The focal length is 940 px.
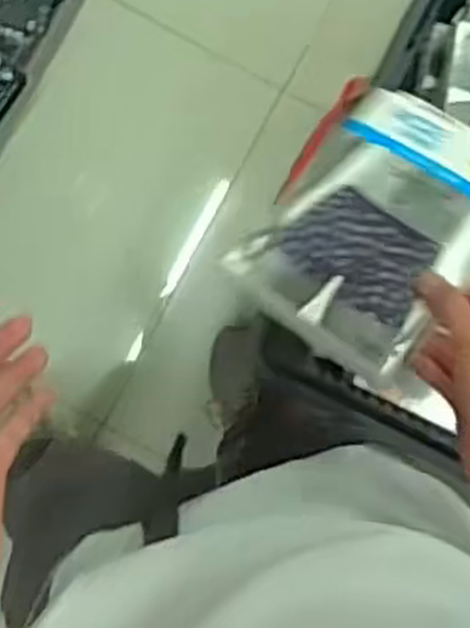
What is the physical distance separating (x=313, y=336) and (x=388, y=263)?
0.222 ft

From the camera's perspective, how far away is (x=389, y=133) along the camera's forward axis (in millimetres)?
650

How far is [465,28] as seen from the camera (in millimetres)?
874

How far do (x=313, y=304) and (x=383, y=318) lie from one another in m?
0.045

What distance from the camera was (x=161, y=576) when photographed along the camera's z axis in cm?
49.4

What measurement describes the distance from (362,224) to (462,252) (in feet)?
0.221

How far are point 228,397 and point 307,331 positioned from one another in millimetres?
937

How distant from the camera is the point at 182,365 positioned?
159.1 cm

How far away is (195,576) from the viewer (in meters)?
0.481

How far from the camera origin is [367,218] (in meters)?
0.623

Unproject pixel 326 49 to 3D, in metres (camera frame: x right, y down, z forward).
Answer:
(0.159, -0.457, 1.578)

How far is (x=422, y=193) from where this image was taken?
0.626 meters

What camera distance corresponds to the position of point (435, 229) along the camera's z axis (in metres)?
0.615

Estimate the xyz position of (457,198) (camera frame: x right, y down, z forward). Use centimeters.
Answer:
(14.8, -7.7, 61.8)

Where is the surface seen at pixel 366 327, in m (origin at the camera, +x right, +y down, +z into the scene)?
(0.082, 0.008, 0.589)

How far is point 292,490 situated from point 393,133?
25.2 cm

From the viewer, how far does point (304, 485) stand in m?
0.610

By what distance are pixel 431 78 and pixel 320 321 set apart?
0.445 meters
